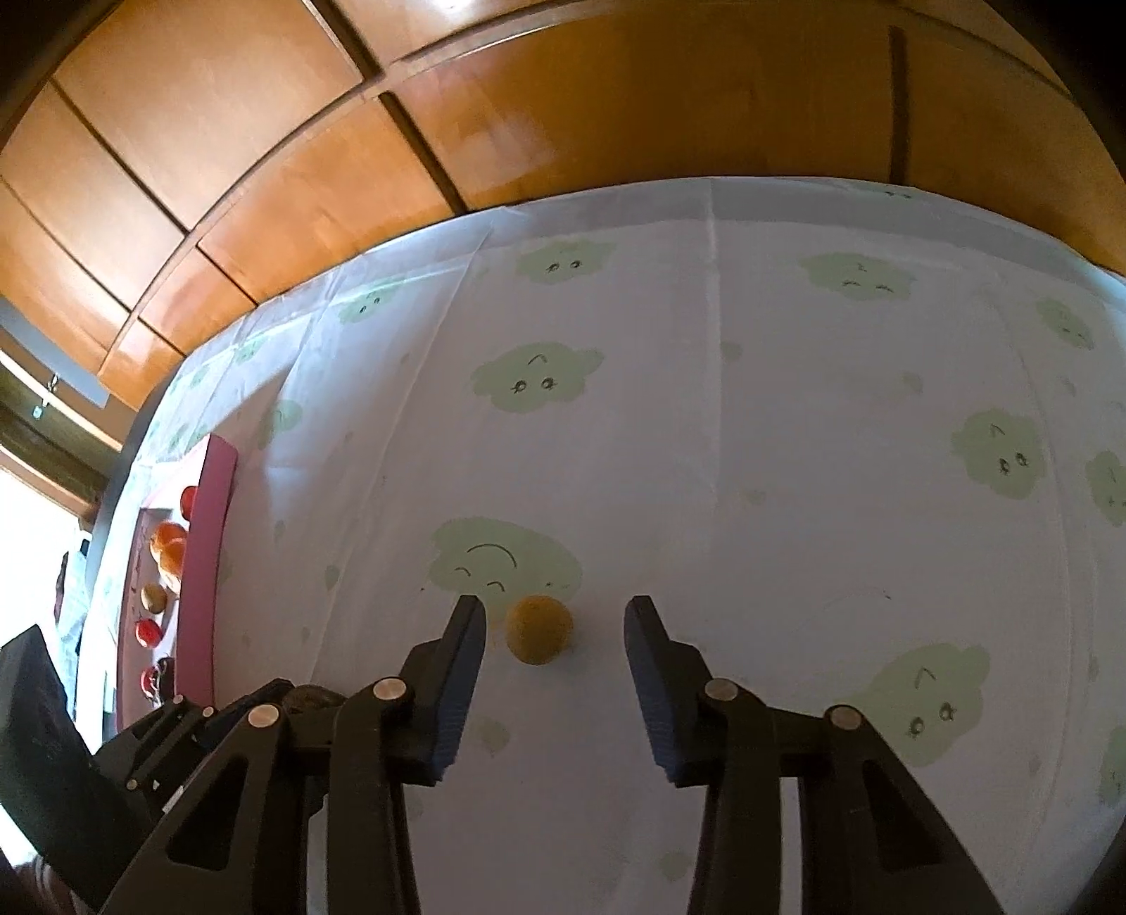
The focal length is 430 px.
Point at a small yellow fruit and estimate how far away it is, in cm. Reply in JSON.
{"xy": [540, 628], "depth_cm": 13.9}
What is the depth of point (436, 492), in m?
0.20
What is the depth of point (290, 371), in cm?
30.9
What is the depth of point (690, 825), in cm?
10.7
